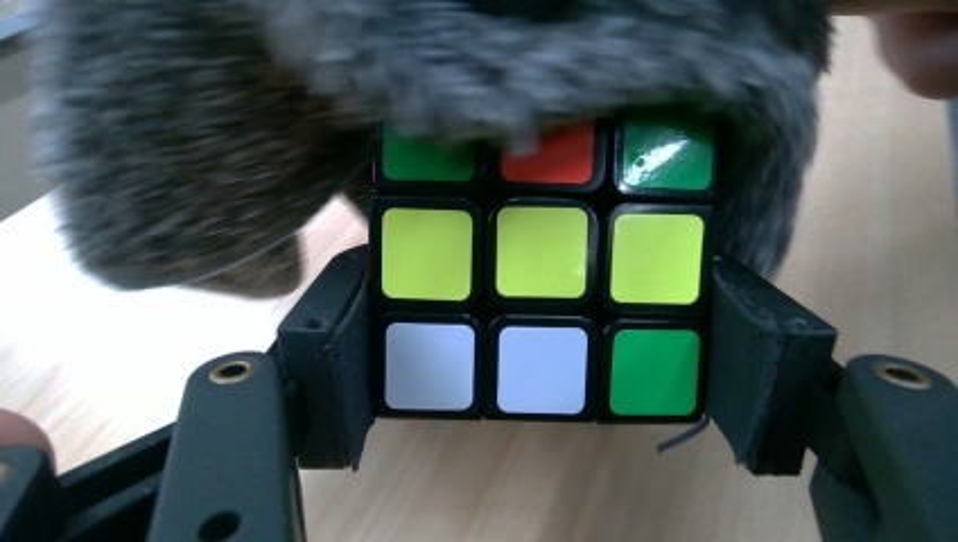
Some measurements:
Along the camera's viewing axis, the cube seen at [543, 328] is 9 cm out.
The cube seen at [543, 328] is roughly 6 cm across.
